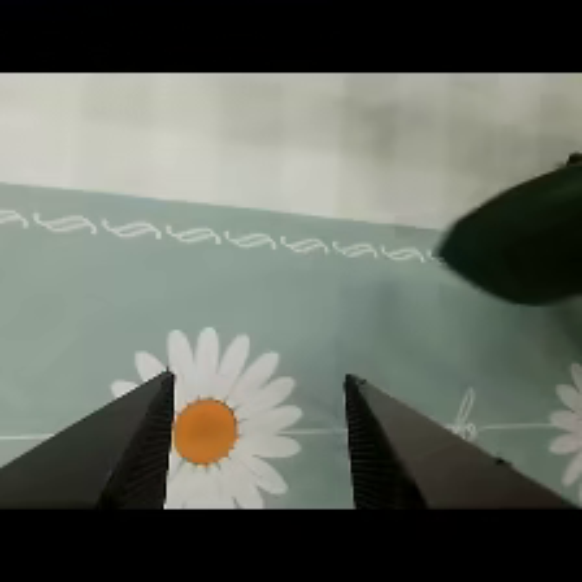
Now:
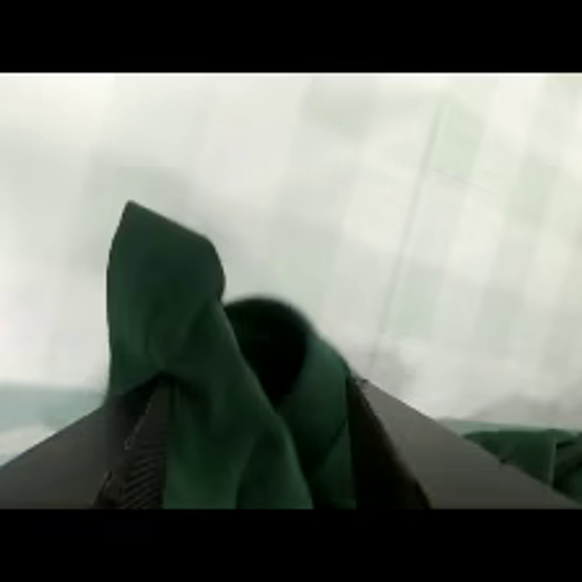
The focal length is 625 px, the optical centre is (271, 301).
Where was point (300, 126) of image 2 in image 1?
out of view
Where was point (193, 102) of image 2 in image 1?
out of view
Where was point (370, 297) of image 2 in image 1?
[322, 123]
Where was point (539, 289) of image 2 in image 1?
[507, 109]
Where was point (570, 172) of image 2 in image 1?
out of view
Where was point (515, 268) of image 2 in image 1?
[473, 92]
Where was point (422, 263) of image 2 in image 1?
[367, 93]
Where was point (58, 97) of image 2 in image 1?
out of view
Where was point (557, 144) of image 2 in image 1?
out of view
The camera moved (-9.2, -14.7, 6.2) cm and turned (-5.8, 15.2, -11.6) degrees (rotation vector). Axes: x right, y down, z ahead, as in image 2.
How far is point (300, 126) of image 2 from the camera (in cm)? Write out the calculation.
Match in image 1: out of view, so can't triangulate
Depth ≈ 26.4 cm
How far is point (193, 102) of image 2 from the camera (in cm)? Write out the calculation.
Match in image 1: out of view, so can't triangulate
Depth ≈ 23.5 cm
